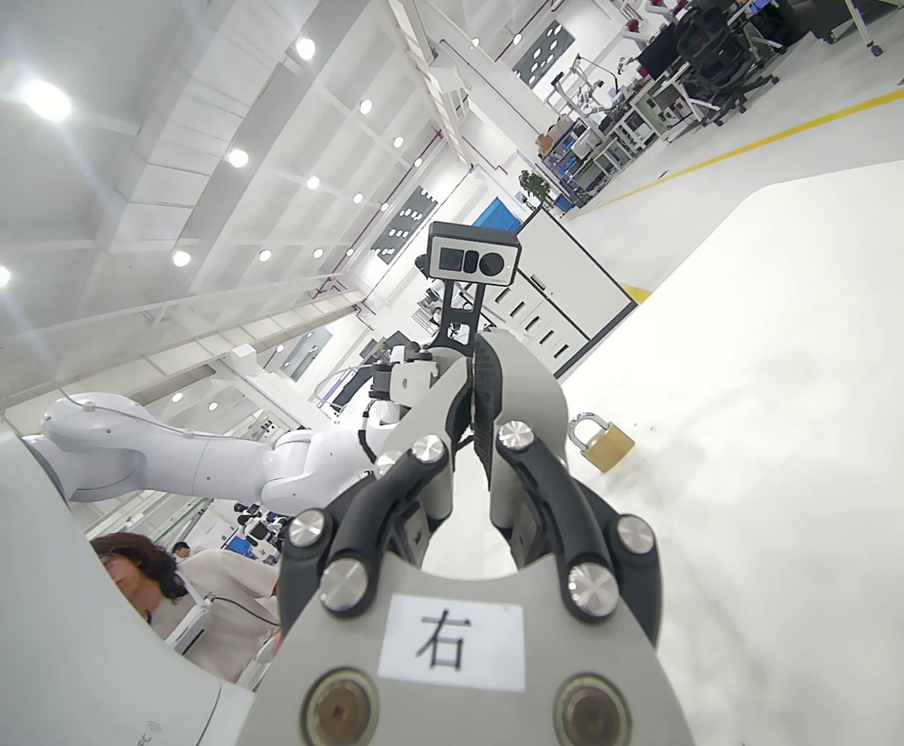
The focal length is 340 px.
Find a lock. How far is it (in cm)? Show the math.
Location: (604, 444)
Endpoints: (583, 455), (611, 423)
Span in the image = √((611 − 583)² + (455 − 423)²) = 43 px
Real span ≈ 4.2 cm
Depth = focal length × real span ÷ span in the image = 340 × 4.2 ÷ 43 = 33.2 cm
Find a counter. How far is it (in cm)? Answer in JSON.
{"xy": [778, 458], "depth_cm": 20.8}
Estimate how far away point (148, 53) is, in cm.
203.4
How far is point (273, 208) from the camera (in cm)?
432.8
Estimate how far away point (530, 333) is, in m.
2.262
